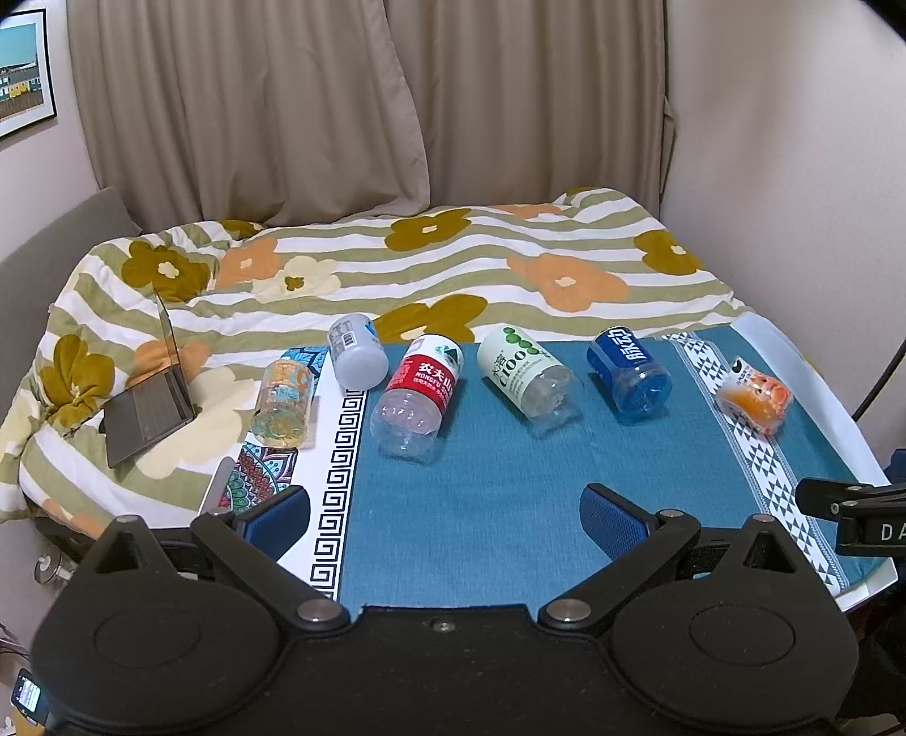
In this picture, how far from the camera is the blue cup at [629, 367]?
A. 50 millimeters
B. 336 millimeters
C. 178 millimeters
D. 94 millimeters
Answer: B
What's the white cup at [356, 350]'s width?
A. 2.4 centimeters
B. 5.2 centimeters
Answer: B
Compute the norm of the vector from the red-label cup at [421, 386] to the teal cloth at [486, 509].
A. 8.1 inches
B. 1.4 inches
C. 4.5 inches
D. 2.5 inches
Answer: C
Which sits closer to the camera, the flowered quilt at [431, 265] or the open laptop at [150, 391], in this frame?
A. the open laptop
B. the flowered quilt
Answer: A
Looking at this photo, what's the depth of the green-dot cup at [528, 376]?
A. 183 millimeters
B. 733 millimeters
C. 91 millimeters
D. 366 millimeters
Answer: D
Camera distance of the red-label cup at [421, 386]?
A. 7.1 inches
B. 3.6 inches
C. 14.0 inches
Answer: C
